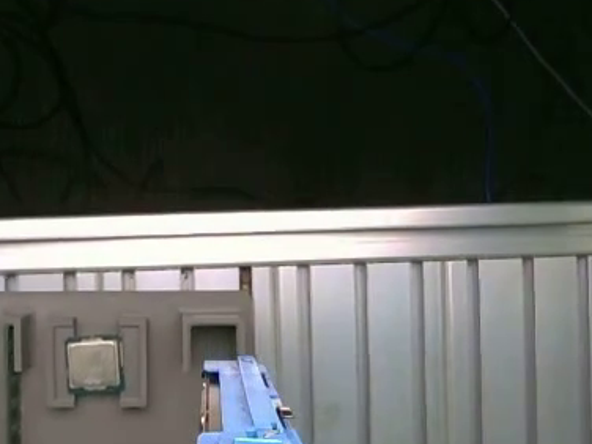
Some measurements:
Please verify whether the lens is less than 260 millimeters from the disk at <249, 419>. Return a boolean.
true
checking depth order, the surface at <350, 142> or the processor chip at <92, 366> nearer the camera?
the processor chip at <92, 366>
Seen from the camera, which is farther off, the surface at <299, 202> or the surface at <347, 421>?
the surface at <299, 202>
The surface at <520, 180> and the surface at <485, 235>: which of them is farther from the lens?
the surface at <520, 180>
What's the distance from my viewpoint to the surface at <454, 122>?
1362 millimeters
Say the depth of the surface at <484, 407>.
452 millimeters
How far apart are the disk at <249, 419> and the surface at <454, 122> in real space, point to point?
1274 millimeters
